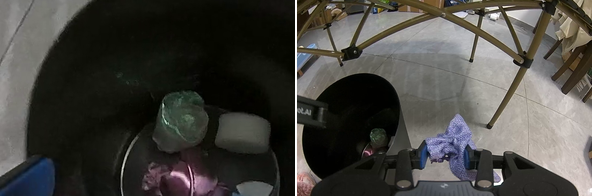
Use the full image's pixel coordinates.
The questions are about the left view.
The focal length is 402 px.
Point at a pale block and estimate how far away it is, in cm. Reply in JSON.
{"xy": [242, 133], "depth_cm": 42.2}
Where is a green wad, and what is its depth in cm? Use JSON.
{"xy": [182, 121], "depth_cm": 42.2}
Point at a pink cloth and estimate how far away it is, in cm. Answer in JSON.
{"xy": [185, 186], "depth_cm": 36.7}
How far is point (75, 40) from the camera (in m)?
0.233
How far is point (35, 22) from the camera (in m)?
0.536
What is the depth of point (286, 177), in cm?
43.1
